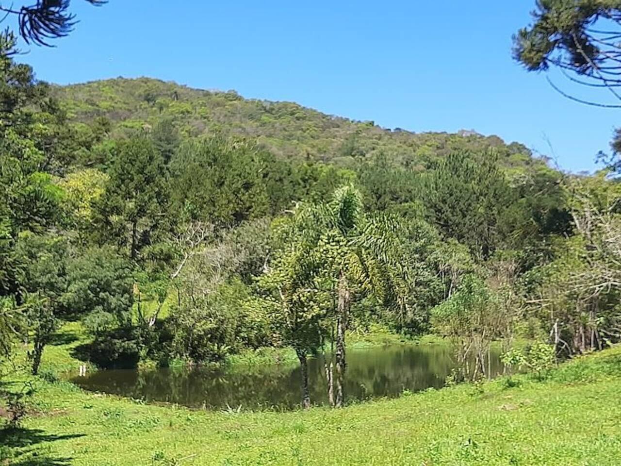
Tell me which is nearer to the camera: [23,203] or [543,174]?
[23,203]

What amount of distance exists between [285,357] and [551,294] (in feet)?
67.8

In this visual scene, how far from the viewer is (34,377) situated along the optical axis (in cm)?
2598

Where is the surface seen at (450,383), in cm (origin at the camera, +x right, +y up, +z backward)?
(488, -521, -2227)

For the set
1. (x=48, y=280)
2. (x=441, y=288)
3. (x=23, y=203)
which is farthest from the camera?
(x=441, y=288)

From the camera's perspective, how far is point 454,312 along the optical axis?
24.4m

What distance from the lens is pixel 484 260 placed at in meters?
53.9

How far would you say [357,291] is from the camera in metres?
20.0

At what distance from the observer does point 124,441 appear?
1419 cm

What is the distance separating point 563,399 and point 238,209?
128 feet

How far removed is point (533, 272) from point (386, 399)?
1734 cm

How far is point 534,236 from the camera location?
4881cm

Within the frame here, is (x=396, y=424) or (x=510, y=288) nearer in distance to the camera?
(x=396, y=424)

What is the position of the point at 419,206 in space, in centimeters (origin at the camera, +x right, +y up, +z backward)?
(939, 227, -5503)

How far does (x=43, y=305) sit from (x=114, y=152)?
32.2m

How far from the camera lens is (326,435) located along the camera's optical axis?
11727 mm

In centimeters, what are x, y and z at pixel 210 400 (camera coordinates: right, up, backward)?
(-422, -708, -2717)

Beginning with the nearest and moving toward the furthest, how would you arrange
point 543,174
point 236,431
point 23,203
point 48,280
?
1. point 23,203
2. point 236,431
3. point 48,280
4. point 543,174

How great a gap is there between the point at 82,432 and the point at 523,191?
47.3 m

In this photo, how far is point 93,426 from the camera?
16906 millimetres

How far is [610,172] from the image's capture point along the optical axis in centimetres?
1958

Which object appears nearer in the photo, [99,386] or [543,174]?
[99,386]

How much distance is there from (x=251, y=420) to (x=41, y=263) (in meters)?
16.7
